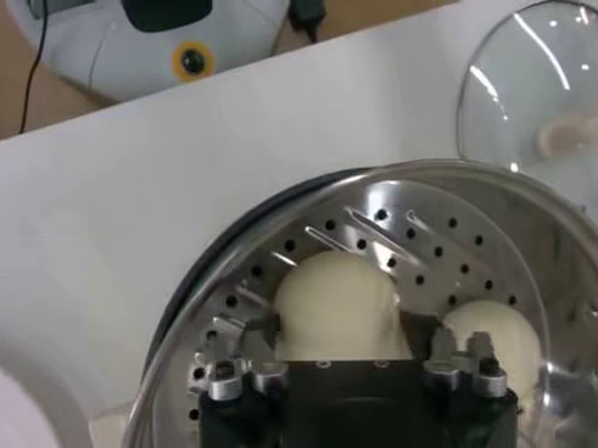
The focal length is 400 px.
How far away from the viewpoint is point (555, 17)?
1.485 feet

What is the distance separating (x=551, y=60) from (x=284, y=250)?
1.397ft

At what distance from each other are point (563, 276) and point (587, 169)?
297 mm

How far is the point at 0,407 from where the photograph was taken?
1.097 feet

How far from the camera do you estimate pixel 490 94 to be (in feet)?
1.437

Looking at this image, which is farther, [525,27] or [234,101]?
[525,27]

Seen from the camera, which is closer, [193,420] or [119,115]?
[193,420]

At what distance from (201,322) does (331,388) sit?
0.359 feet

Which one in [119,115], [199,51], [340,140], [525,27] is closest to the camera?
[119,115]

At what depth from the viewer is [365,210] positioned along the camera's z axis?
9.94 inches

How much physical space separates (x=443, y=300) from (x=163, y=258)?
0.246m

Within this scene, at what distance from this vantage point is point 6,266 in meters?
0.347

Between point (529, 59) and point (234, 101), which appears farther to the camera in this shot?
point (529, 59)

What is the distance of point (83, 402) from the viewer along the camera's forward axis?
1.192 ft

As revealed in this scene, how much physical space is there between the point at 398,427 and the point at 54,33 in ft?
3.167

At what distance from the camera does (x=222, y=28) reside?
0.846 metres

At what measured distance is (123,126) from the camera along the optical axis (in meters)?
0.362

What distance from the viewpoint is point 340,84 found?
402mm

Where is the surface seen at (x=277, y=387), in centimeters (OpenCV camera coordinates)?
(-0.8, 6.0, 14.6)

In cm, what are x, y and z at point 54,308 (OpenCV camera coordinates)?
(-21.0, 7.3, 35.6)

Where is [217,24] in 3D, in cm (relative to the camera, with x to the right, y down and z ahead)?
(-16.7, -41.0, 84.3)

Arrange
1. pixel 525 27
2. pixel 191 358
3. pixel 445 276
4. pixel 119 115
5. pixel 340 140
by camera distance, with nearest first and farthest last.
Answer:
pixel 191 358, pixel 445 276, pixel 119 115, pixel 340 140, pixel 525 27

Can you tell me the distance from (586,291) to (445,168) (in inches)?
5.65
